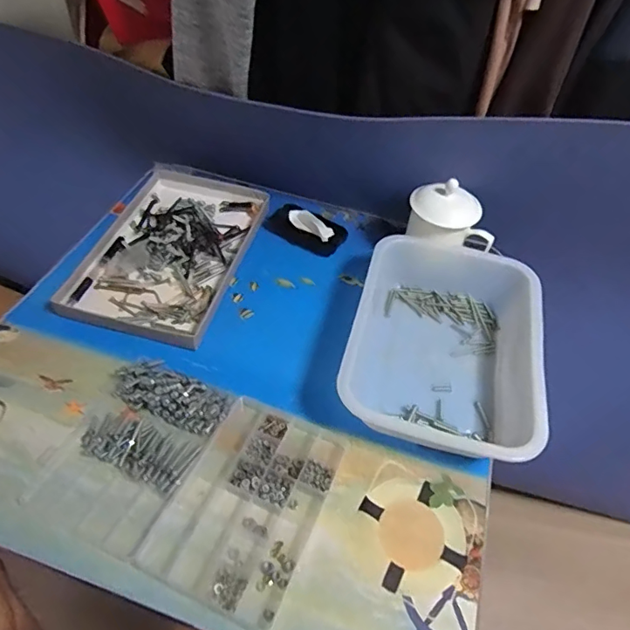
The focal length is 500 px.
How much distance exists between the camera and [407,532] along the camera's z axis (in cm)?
48.3

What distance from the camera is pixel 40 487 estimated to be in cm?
47.7

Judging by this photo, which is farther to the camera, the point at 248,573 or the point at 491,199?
the point at 491,199

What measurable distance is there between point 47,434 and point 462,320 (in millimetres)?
500

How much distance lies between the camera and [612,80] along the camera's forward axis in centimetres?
55.0

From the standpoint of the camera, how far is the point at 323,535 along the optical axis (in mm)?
464

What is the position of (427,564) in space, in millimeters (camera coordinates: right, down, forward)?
(104, 230, 465)

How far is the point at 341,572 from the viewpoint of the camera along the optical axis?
45.0 cm

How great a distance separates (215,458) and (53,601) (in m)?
0.539

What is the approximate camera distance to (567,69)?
0.564 m

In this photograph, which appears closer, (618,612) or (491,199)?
(491,199)

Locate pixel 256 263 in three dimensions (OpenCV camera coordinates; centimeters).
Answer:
(-8.0, -7.2, 68.6)

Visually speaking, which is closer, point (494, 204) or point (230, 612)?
point (230, 612)

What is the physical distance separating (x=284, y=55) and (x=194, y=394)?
42.2 cm

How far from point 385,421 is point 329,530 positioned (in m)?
0.115

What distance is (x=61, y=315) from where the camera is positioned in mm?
599

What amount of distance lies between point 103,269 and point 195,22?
1.090 feet

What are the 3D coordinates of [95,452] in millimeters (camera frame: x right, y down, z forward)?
(-218, 136, 495)

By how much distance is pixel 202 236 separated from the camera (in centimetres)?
70.0

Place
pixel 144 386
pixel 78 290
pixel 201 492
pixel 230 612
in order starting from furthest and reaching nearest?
pixel 78 290, pixel 144 386, pixel 201 492, pixel 230 612

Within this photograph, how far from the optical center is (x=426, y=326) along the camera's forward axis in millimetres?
644

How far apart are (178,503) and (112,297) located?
0.928 feet

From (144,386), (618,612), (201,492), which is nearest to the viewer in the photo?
(201,492)
